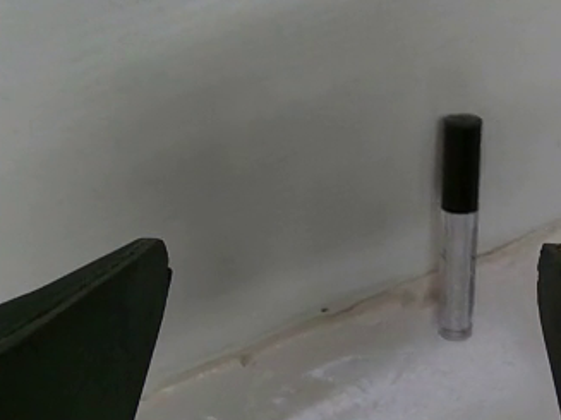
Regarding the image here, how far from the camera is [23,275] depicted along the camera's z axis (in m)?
0.246

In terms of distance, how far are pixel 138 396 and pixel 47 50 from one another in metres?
0.115

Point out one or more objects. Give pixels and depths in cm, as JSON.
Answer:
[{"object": "black cap", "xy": [462, 167], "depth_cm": 23.0}]

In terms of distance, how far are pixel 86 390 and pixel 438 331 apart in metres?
0.191

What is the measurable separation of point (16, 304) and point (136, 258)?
3.1 centimetres

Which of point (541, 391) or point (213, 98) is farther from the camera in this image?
point (541, 391)

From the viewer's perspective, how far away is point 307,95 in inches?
8.81

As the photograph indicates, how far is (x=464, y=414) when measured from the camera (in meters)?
0.306

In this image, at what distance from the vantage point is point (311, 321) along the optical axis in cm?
27.2

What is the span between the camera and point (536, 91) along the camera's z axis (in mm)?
232

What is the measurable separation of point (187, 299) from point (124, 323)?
128 millimetres

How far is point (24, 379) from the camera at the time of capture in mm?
98

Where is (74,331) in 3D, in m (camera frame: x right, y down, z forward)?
(-0.032, 0.019, 0.112)

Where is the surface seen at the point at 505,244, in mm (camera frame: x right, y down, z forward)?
(91, 14, 264)

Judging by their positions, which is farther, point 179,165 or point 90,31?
point 179,165

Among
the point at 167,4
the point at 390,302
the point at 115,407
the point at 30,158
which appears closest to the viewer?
the point at 115,407

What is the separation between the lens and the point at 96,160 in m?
0.228

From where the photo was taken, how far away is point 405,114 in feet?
0.758
